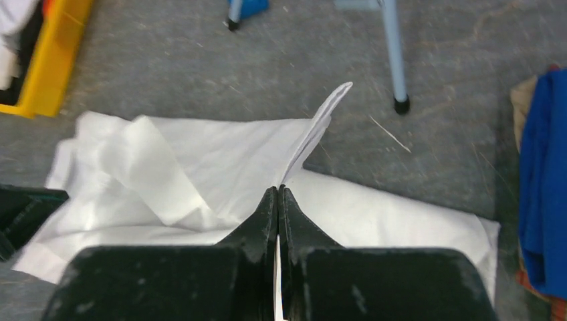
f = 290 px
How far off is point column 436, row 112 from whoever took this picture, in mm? ~375 mm
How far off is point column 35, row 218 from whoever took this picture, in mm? ~278 mm
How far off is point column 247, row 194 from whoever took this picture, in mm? ~394 mm
